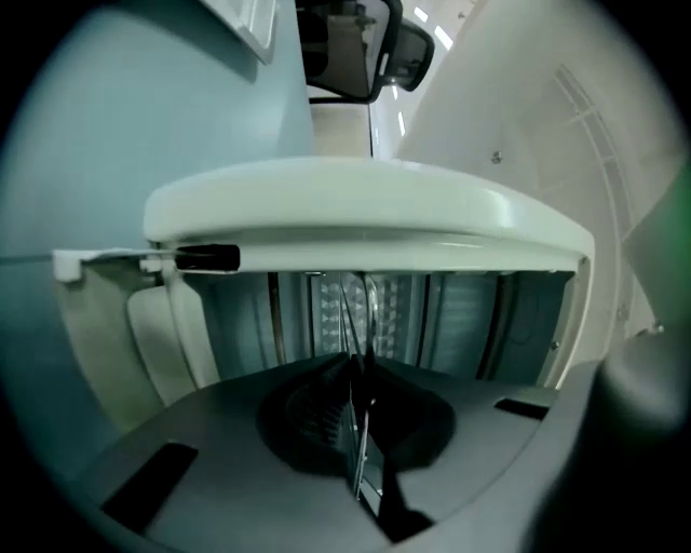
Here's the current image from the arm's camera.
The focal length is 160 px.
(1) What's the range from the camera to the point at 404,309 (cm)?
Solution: 29.6 cm
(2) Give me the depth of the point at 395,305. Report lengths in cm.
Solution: 29.7 cm
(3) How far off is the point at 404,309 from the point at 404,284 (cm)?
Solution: 4.8 cm
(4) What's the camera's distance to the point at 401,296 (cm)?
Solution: 29.5 cm
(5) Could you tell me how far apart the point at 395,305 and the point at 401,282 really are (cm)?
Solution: 4.4 cm
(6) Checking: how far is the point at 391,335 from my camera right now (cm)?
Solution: 30.4 cm
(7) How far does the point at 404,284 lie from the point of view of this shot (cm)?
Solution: 29.2 cm
